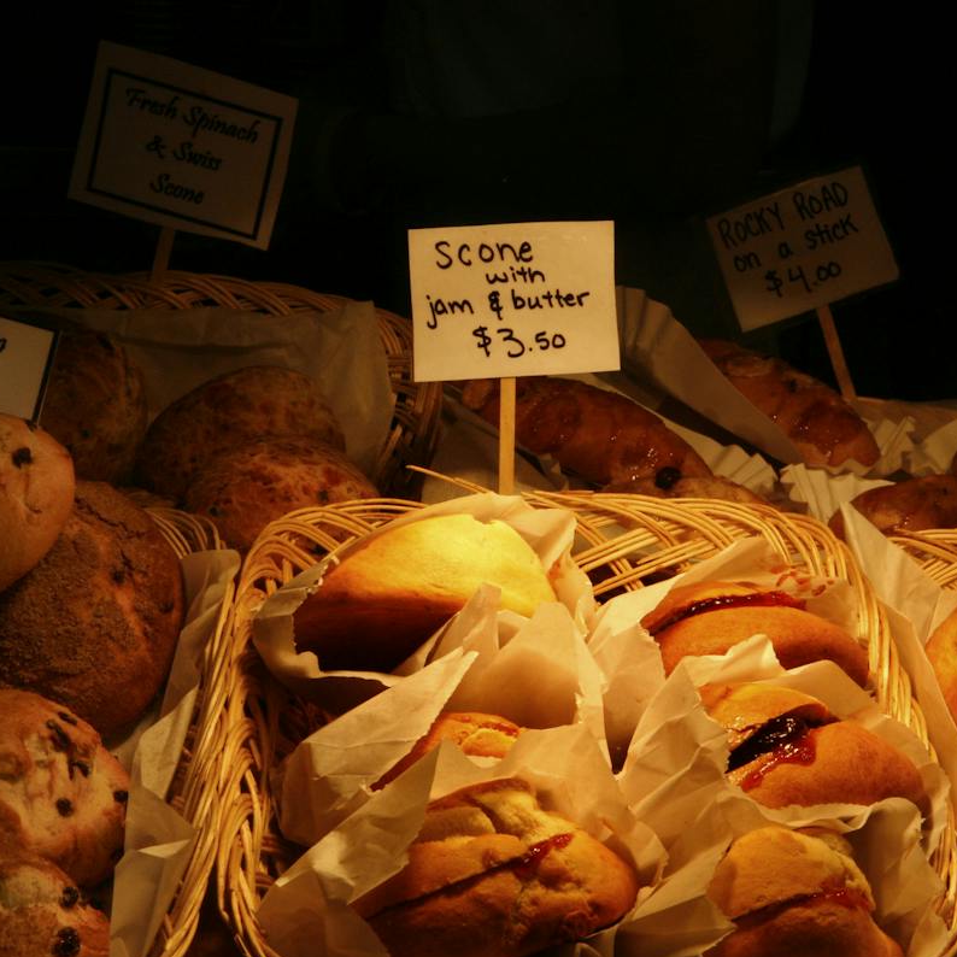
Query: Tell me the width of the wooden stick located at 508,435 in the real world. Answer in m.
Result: About 0.007 m
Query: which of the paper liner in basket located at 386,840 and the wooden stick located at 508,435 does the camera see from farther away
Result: The wooden stick
